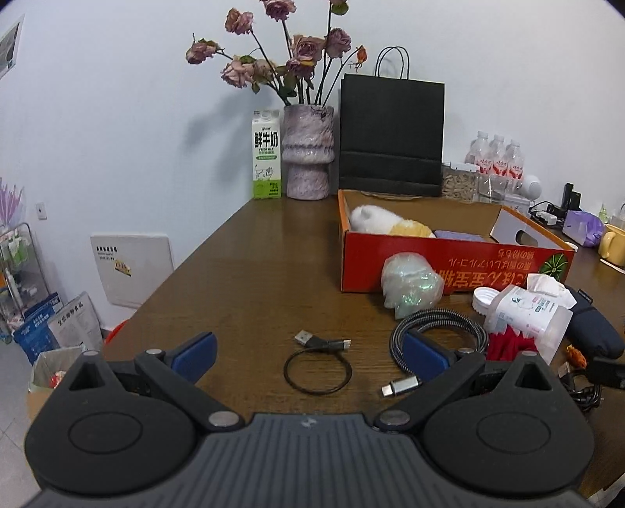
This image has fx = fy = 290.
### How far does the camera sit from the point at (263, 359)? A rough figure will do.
approximately 0.23 metres

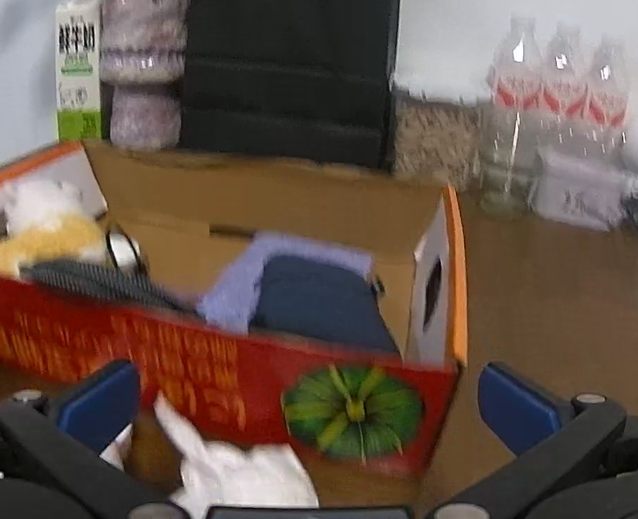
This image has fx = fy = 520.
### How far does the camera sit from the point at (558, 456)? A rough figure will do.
approximately 0.07 metres

